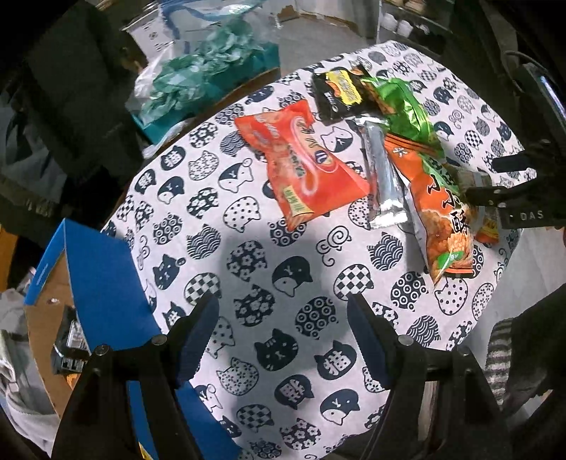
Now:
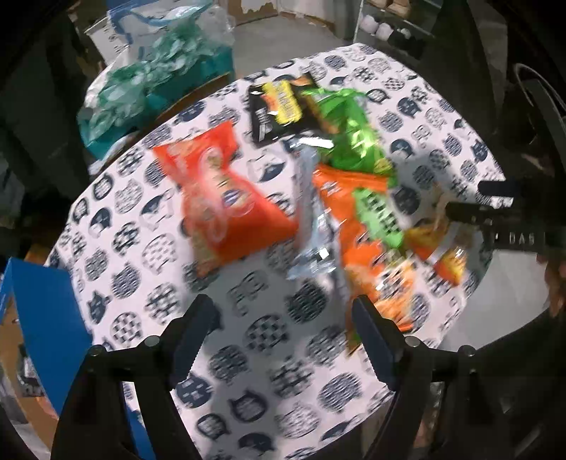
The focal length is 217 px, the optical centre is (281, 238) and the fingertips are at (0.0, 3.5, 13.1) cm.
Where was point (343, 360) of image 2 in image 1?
[423, 302]
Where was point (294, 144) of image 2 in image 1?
[358, 122]
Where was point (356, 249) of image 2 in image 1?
[429, 195]
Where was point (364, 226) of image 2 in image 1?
[432, 177]
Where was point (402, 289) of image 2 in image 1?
[467, 226]
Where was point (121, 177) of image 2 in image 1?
[194, 149]
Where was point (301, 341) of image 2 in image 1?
[385, 287]
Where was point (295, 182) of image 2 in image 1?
[365, 152]
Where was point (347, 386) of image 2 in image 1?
[427, 328]
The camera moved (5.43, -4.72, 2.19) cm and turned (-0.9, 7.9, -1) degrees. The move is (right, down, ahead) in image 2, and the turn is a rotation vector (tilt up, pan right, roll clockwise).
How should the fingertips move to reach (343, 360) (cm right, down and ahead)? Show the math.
Same point in image 1: (423, 302)
Lens distortion: too large to triangulate
Depth by eye ≈ 16.6 cm
Right of the camera ≈ 5.5 cm
Down from the camera ≈ 10.9 cm
From the fingertips = (right, down, depth) - fingertips = (5.5, 10.9, 16.6) - (0.0, 3.5, 13.1) = (5.5, 7.4, 3.5) cm
Between the fingers? no
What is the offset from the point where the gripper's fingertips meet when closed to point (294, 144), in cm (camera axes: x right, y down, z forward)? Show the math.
Same point in image 1: (358, 122)
Lens distortion: too large to triangulate
Depth by eye ≈ 23.1 cm
Right of the camera ≈ 1.4 cm
Down from the camera ≈ -10.7 cm
From the fingertips = (right, down, depth) - fingertips = (1.4, -10.7, 23.1) - (0.0, 3.5, 13.1) = (1.4, -14.2, 10.0) cm
Between the fingers? no
